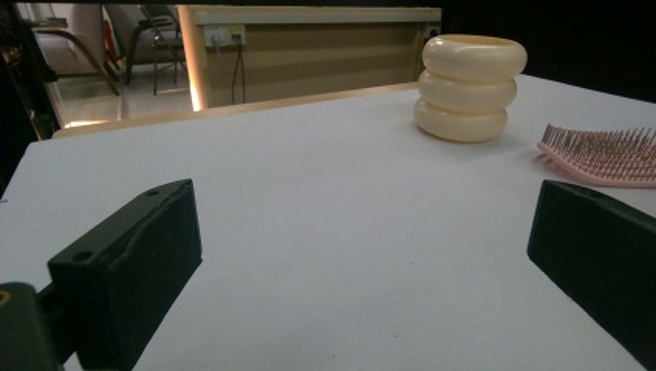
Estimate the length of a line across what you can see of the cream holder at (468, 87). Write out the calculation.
Physical size ≈ 10.0 cm
Edge pixels: (420, 80), (516, 95)
Size in the image = √((516 - 420)² + (95 - 80)²) = 97 px
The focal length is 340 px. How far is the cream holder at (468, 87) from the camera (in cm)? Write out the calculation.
Depth = focal length × physical size / size in the image = 340 × 10.0 / 97 = 35.1 cm
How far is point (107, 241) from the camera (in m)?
0.061
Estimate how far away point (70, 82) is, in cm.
322.3
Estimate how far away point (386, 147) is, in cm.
35.1
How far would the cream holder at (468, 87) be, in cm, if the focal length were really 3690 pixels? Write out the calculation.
Depth = focal length × physical size / size in the image = 3690 × 10.0 / 97 = 380.4 cm
